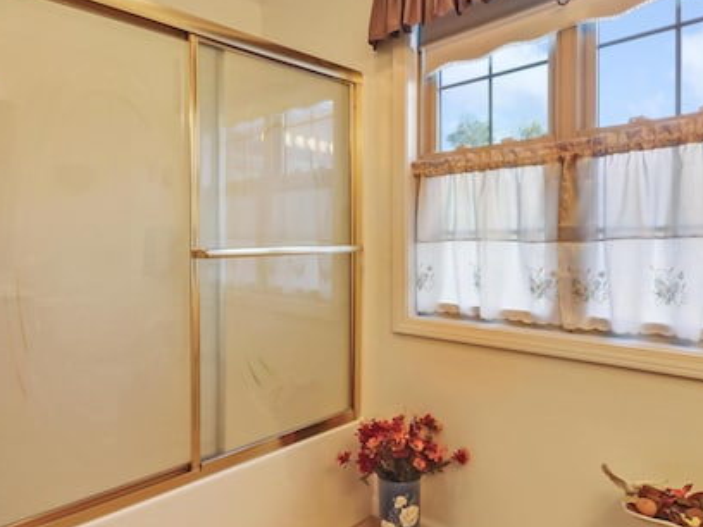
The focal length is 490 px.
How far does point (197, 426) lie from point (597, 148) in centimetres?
159

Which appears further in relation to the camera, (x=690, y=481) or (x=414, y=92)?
(x=414, y=92)

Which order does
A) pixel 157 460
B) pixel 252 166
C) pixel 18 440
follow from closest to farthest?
1. pixel 18 440
2. pixel 157 460
3. pixel 252 166

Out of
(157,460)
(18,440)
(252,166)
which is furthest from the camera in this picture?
(252,166)

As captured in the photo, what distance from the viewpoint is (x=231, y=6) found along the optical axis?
254 centimetres

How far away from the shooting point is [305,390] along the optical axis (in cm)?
205

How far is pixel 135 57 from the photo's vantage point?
4.87ft

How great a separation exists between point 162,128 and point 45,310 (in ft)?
2.16

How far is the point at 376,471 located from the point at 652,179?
4.40 ft

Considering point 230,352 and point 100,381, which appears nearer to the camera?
point 100,381

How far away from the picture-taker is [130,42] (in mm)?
1472

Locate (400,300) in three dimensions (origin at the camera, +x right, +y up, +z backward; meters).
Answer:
(0.20, -0.15, -2.04)

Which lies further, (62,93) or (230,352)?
(230,352)

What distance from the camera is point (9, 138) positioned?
1.26 metres

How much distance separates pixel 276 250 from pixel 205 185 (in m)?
0.38

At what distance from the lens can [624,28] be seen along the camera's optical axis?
1.54m

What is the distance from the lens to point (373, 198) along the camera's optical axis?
2.14 m

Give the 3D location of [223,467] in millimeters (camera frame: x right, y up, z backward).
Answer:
(-444, -699, -1684)

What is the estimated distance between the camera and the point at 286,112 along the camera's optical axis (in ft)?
6.43

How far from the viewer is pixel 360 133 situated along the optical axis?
2145 mm

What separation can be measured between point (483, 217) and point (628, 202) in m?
0.48

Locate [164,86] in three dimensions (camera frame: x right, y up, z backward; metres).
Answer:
(-0.61, 0.58, -1.55)

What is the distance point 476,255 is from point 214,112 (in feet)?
3.65
